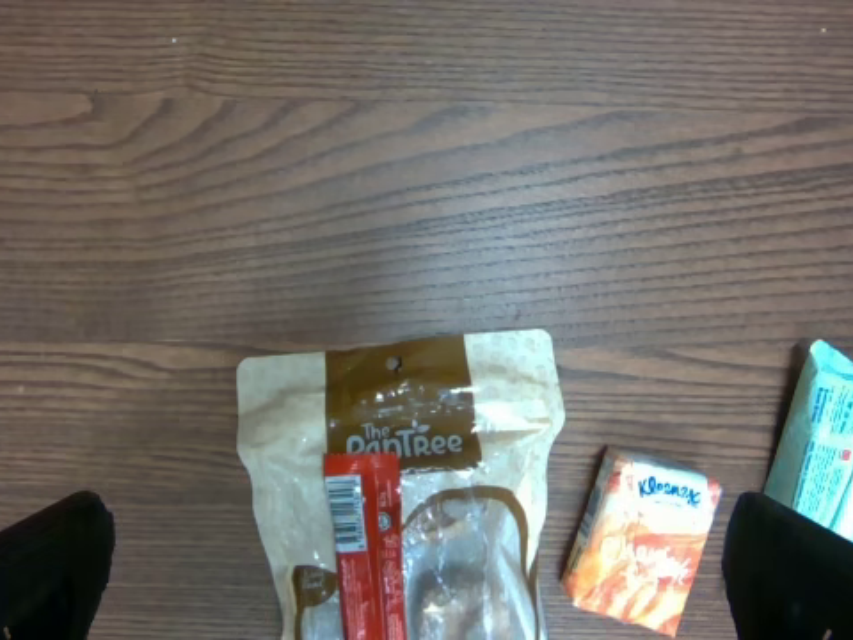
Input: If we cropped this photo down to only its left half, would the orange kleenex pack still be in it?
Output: No
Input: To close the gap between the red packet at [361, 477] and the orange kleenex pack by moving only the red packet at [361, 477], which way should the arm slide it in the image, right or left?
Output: Right
